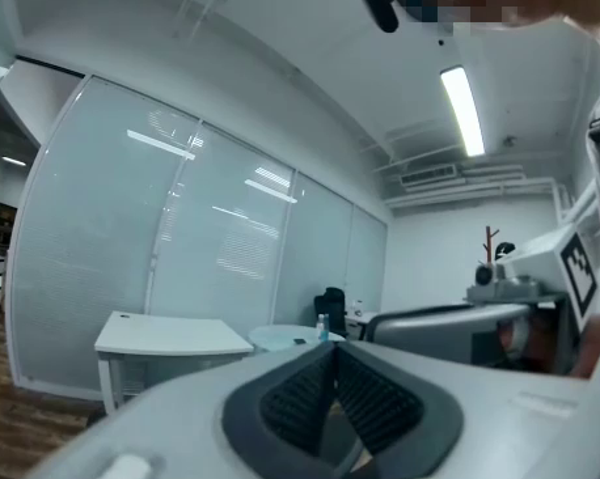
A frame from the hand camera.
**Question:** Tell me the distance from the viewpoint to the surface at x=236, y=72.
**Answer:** 1.92 meters

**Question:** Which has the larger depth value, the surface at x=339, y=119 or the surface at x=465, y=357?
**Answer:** The surface at x=339, y=119

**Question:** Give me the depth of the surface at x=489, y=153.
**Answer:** 2.18 meters

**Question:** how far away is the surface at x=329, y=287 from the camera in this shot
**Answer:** 2.68 meters

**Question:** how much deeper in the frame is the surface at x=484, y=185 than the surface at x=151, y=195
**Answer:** 0.85 meters

